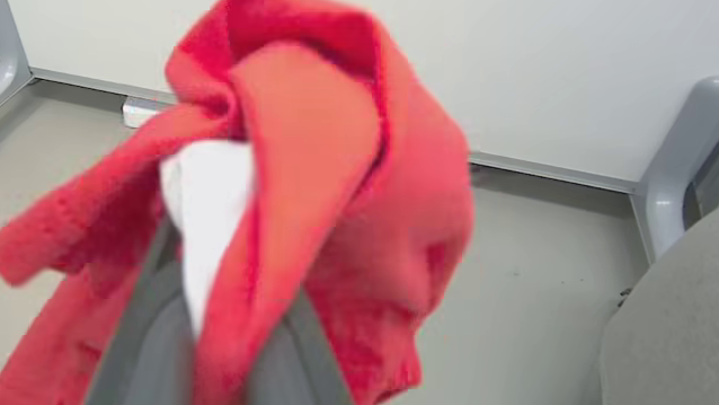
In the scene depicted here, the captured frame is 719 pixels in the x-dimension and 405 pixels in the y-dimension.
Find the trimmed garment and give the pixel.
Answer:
[339, 130]

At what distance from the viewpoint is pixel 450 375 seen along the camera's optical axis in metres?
0.65

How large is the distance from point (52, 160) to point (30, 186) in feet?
0.20

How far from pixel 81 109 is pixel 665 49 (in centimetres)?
83.4

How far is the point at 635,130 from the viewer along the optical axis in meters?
0.73

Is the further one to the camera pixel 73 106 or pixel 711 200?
pixel 73 106

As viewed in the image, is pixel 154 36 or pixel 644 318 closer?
pixel 644 318

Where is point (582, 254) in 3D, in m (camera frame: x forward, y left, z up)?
(0.806, -0.281, -0.065)

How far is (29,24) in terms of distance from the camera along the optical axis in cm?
76.9

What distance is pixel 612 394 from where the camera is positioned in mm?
501

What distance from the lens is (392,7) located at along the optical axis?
667mm

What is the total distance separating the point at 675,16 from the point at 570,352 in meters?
0.38

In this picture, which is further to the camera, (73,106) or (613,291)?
(73,106)

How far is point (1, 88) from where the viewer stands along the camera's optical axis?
785 millimetres

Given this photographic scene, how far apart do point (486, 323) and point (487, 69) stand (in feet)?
0.99

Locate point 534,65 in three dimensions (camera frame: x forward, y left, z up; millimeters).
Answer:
(696, -199, 160)

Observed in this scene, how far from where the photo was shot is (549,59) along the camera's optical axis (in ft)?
2.26

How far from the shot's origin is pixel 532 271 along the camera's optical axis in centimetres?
77.5
